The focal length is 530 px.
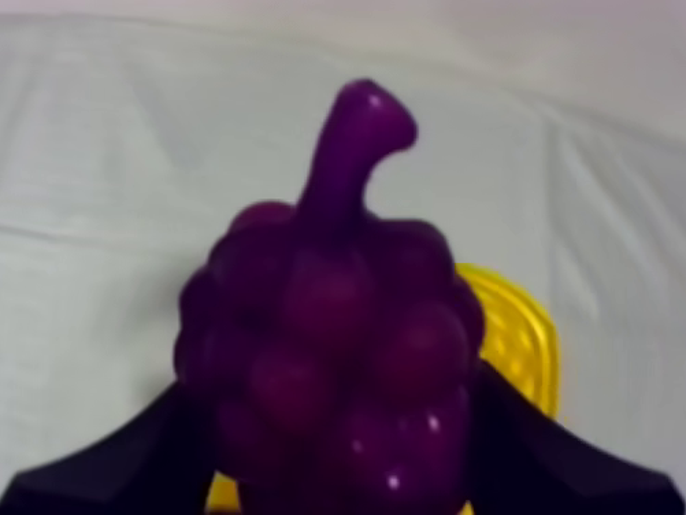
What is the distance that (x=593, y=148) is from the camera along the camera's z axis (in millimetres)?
442

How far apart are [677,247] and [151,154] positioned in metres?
0.466

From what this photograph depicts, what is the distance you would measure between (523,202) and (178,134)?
275 mm

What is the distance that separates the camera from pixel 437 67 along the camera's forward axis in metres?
0.418

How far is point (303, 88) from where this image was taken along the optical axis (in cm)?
40.4

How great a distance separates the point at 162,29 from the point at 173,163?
128mm

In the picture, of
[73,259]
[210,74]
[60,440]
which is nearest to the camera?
[60,440]

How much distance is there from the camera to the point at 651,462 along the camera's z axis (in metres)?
0.372

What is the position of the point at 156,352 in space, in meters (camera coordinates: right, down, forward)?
(-0.124, 0.063, 0.335)

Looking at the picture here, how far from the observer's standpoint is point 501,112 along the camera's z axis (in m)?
0.434

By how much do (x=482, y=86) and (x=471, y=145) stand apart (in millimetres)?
59

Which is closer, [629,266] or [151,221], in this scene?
[151,221]

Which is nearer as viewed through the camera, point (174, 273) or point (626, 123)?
point (174, 273)

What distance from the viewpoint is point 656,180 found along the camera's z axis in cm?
44.8

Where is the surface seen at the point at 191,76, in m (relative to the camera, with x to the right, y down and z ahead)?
(-0.121, -0.143, 0.392)

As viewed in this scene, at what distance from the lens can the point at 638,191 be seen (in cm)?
44.0

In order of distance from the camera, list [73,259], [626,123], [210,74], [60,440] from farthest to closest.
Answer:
[626,123] > [210,74] > [73,259] > [60,440]

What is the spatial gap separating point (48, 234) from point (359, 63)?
27.7 cm

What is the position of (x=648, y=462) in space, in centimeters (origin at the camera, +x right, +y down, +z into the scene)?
(25.6, 17.3, 37.1)

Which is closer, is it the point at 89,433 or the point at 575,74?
the point at 89,433

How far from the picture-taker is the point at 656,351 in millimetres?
399

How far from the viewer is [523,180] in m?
0.419

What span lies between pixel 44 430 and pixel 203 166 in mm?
220
